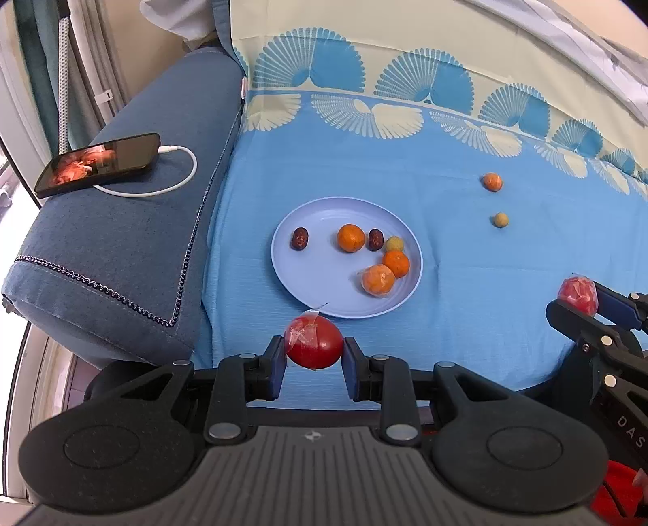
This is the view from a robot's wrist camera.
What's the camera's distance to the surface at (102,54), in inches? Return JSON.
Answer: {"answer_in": 22.0}
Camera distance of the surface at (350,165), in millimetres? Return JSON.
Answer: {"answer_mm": 534}
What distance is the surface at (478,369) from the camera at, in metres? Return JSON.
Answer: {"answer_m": 0.324}
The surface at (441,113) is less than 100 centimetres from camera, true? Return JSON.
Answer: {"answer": true}
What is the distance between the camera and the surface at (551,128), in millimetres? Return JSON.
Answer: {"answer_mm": 638}
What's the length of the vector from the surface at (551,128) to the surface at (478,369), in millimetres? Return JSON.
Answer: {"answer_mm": 832}
